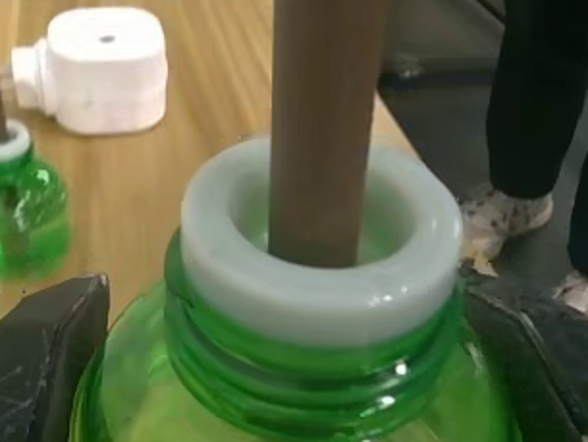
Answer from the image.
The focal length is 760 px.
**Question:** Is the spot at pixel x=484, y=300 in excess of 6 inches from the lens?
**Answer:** No

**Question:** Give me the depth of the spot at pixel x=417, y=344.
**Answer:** 2.6 inches from the camera.

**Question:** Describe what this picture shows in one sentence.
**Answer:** A close-up of a green bottle with a white collar and a brown rod sticking out of its neck, with a similar small bottle and a white plastic device on a wooden surface behind it.

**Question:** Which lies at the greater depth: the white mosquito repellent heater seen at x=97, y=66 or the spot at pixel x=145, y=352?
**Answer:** Farther: the white mosquito repellent heater seen at x=97, y=66

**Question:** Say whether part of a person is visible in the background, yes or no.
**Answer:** Yes, their legs and feet.

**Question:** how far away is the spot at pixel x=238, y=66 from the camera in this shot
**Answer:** Close to 16.3 inches.

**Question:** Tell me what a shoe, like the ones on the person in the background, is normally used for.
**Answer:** Protecting the foot while walking

